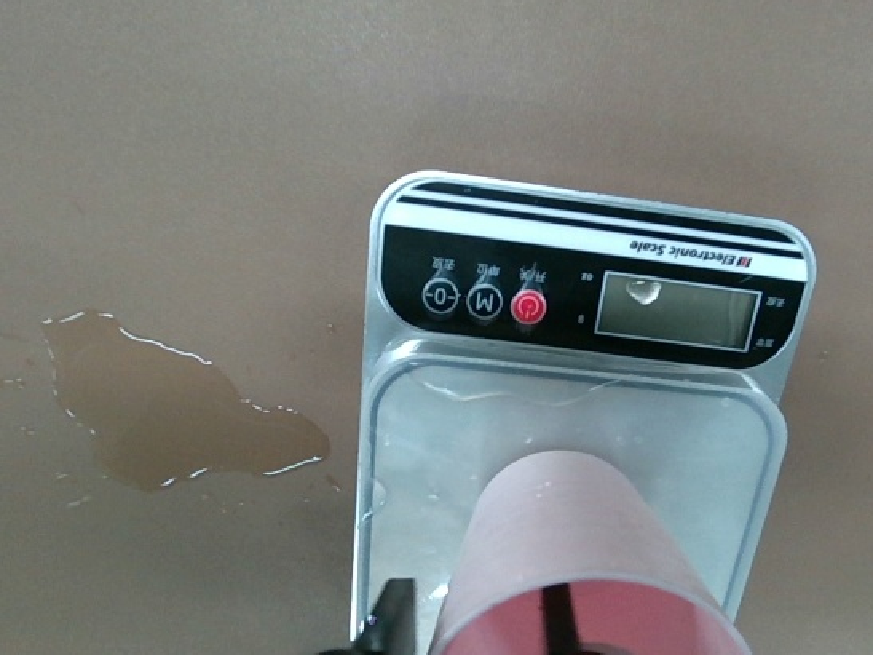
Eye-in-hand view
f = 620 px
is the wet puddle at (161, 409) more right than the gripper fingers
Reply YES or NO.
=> NO
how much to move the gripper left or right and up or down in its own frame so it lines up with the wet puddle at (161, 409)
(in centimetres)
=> Shift 12.3 centimetres left and 4.6 centimetres up.
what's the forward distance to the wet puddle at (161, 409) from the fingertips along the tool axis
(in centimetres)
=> Something like 7.1 centimetres.
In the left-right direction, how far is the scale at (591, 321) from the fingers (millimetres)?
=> 35 millimetres right, approximately.
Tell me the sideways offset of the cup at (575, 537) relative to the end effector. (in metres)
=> Just about 0.025 metres right.
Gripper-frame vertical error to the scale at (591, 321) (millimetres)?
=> Move 79 millimetres up.
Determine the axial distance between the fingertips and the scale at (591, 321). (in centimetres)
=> 4.7 centimetres.
